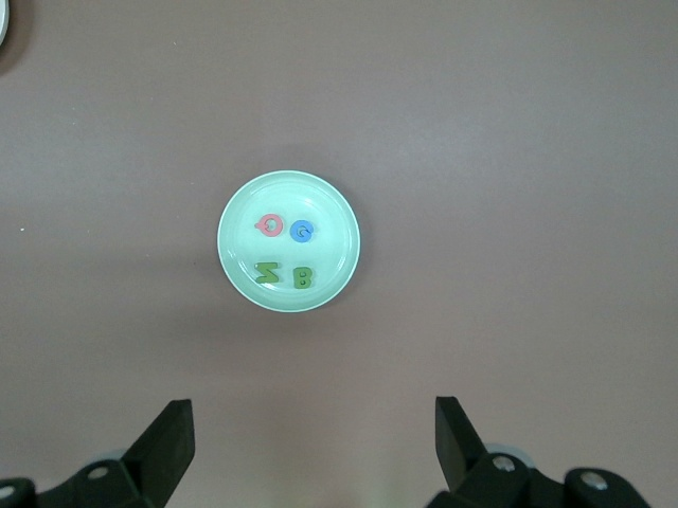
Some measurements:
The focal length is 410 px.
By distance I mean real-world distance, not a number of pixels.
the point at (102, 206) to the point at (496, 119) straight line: 0.575 m.
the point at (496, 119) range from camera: 0.562 m.
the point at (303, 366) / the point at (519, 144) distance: 0.448 m.
